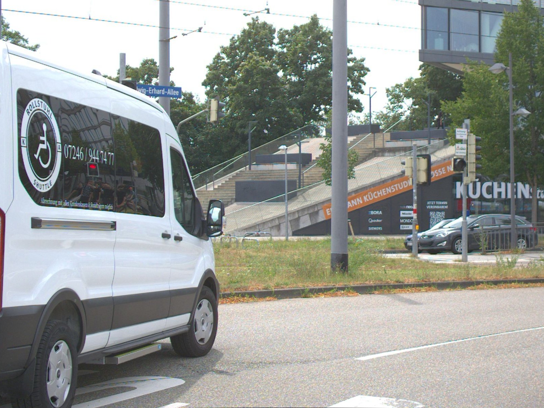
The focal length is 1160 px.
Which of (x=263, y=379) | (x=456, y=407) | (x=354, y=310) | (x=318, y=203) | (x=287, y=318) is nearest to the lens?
(x=456, y=407)

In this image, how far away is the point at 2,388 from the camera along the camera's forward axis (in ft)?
22.1

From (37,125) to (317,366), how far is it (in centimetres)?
491

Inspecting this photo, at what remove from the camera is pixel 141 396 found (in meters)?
9.38

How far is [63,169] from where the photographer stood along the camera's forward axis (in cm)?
755

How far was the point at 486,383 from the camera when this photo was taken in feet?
34.1

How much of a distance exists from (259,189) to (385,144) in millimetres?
10272

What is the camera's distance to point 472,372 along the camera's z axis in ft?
36.2

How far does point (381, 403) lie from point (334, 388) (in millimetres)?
818

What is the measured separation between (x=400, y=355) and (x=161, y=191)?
370 centimetres

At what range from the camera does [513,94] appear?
4986 cm

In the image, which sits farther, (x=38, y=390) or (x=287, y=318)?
(x=287, y=318)

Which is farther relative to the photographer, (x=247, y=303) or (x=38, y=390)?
(x=247, y=303)

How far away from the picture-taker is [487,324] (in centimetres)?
1511

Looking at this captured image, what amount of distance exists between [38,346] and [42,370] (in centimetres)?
15

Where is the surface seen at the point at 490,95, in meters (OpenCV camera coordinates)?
(9.48, -4.69, 50.59)

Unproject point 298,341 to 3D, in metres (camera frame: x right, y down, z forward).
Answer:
(0.30, 1.53, 13.02)

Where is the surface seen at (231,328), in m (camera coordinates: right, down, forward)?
(-0.49, 1.50, 14.06)

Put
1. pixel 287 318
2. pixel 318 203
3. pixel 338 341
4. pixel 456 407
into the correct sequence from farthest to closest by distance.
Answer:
pixel 318 203, pixel 287 318, pixel 338 341, pixel 456 407

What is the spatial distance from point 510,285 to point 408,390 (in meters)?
11.1

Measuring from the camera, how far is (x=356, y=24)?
2250cm

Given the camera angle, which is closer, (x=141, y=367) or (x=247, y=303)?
(x=141, y=367)

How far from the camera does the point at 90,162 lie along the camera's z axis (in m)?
8.00
